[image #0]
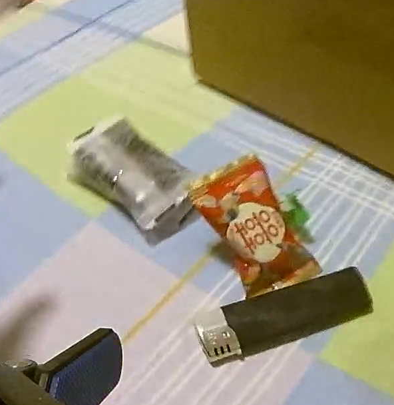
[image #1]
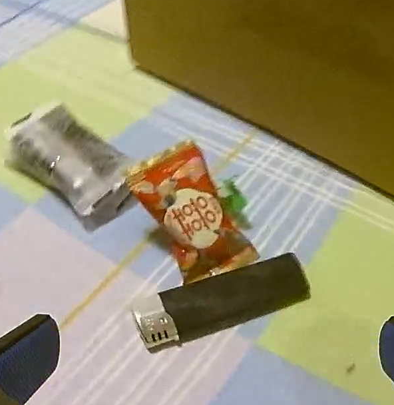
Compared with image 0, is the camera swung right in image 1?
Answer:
yes
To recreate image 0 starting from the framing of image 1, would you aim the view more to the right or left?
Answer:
left
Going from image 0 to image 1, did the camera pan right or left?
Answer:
right
